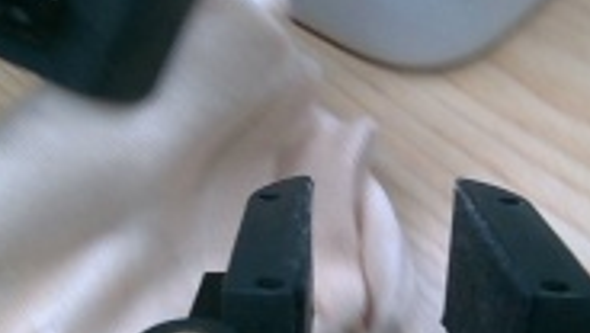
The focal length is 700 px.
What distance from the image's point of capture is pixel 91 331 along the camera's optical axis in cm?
10.6

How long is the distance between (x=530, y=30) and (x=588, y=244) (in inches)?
2.81

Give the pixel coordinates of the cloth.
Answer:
(113, 228)

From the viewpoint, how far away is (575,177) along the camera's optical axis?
164 millimetres

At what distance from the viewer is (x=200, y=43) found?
104 millimetres

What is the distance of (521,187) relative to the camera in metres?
0.164

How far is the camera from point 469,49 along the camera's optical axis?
18.4cm

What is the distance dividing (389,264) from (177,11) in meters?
0.066

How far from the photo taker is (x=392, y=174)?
17.0 cm

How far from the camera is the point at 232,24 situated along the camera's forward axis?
105 mm

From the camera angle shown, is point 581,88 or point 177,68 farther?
point 581,88

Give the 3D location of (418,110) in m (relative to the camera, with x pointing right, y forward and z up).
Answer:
(0.032, 0.182, 0.014)

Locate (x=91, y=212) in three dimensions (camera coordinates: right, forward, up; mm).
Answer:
(-30, 106, -7)

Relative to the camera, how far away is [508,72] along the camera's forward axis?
18.8 centimetres

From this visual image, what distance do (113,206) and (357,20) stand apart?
97mm

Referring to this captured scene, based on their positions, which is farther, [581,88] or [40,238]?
[581,88]

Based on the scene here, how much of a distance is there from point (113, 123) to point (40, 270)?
2.5cm

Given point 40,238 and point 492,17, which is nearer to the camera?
point 40,238
